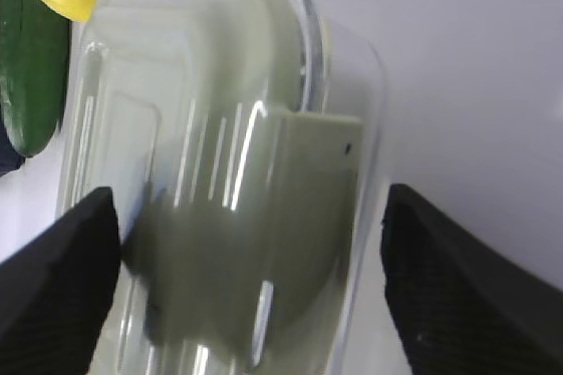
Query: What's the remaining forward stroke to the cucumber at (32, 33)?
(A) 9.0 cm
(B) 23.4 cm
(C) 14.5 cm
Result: B
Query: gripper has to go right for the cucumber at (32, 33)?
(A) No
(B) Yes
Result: A
